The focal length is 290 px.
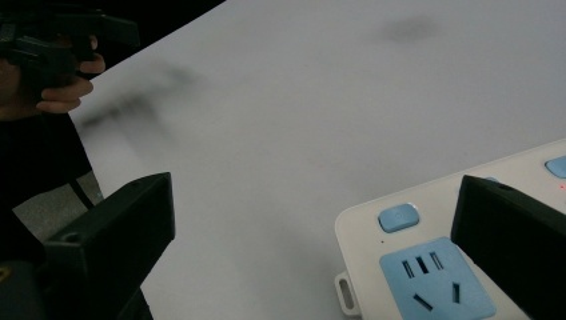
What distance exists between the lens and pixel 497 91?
215 mm

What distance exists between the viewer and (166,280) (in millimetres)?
201

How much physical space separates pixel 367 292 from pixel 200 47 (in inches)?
17.59

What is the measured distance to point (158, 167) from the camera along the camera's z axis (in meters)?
0.289

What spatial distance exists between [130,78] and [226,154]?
32.0 centimetres

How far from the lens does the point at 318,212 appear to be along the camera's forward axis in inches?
7.73

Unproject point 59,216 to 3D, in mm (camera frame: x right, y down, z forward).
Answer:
(-1081, 276, 1394)

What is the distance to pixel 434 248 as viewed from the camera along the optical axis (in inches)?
5.12

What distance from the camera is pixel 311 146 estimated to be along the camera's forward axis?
9.43 inches

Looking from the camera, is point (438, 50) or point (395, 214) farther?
point (438, 50)

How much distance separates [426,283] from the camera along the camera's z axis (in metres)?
0.122

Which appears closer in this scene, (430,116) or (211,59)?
(430,116)

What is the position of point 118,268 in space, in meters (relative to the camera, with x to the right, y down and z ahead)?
(-0.038, 0.025, 0.066)

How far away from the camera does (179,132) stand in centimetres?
31.8

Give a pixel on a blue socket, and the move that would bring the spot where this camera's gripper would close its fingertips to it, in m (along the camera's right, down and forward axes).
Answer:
(438, 280), offset (0.057, 0.045, 0.009)

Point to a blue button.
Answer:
(399, 218)

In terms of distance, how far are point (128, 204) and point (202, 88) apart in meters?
0.321

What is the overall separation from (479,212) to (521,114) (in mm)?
166
